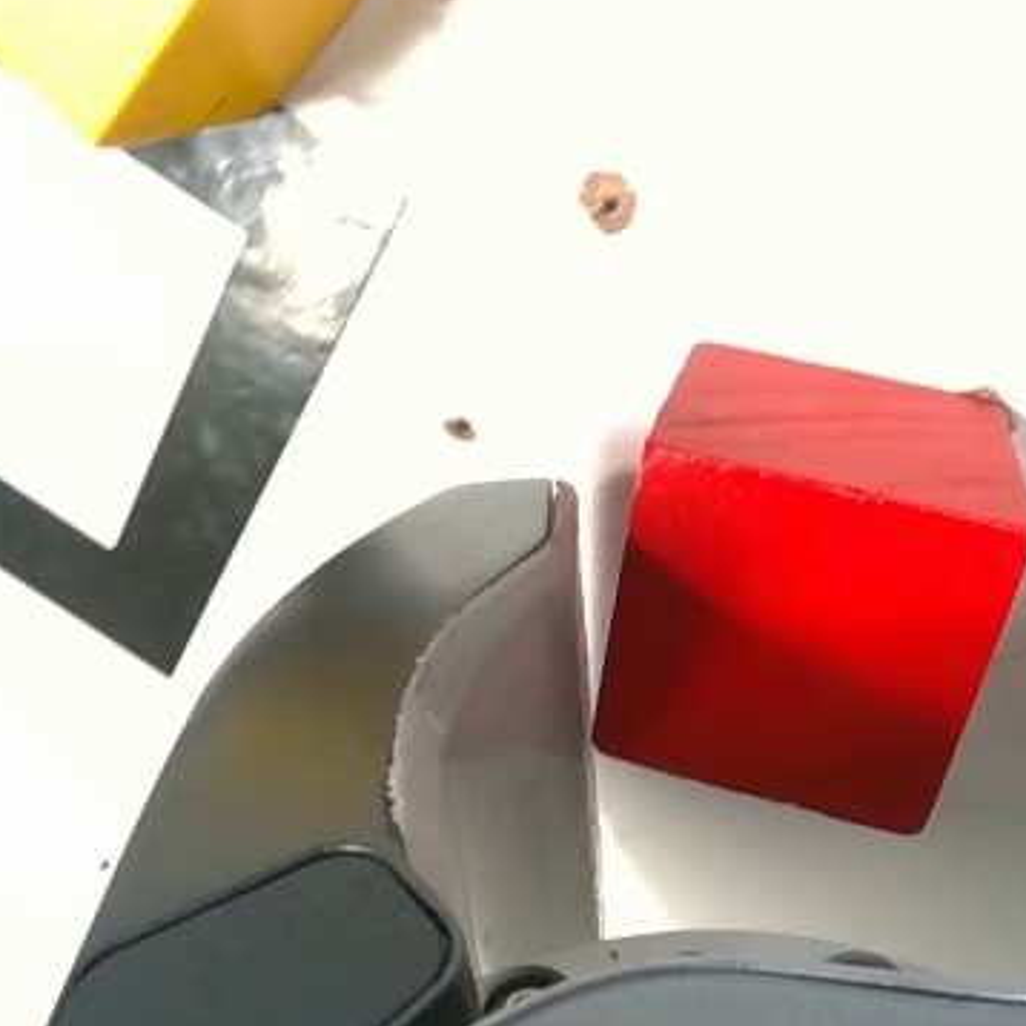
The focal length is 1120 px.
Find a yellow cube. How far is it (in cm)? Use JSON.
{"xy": [159, 21], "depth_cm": 10.4}
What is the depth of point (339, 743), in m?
0.083
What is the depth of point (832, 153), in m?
0.132
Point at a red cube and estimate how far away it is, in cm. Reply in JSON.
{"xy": [835, 523], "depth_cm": 10.9}
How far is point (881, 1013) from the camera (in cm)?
5.7
